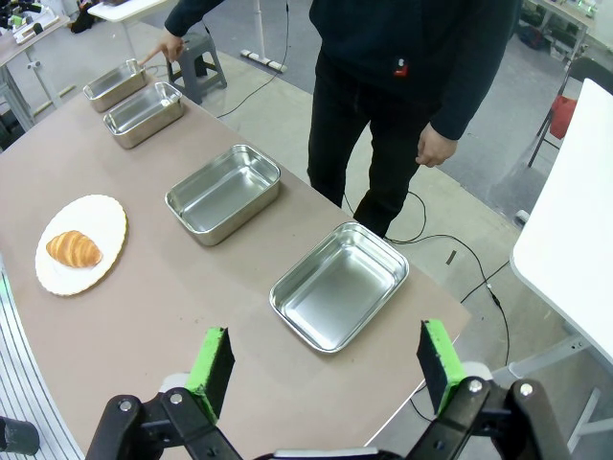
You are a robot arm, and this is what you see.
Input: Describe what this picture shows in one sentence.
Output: A gripper with green-tipped jaws faces a tan table holding metal trays and a croissant on a white plate, while a person in dark clothes stands on the far side touching one of the trays.
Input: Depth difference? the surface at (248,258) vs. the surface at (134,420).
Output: About 47.6 cm.
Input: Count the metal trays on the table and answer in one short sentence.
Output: There are four metal trays on the table.
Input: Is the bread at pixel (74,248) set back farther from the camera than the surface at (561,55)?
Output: No.
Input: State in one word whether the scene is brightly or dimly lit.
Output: Brightly
